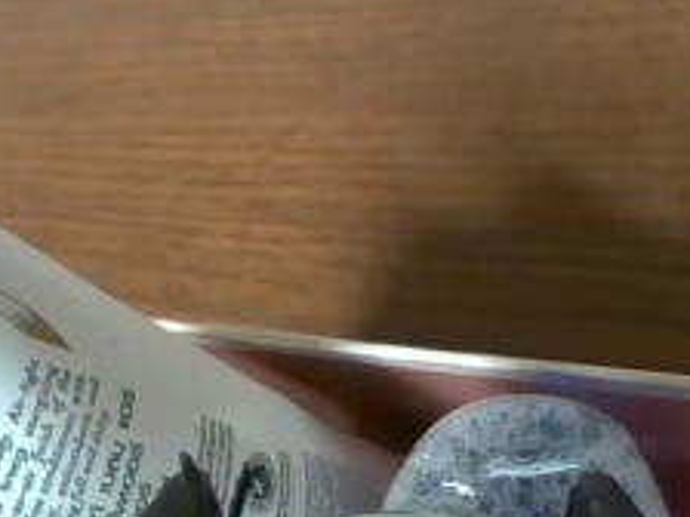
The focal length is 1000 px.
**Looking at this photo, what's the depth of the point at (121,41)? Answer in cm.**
About 35 centimeters.

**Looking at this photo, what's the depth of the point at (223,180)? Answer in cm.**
About 31 centimeters.

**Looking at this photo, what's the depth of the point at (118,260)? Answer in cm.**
About 31 centimeters.

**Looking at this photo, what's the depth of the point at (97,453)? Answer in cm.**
About 12 centimeters.

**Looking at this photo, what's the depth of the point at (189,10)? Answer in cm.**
About 34 centimeters.

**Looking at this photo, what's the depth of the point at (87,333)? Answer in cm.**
About 12 centimeters.

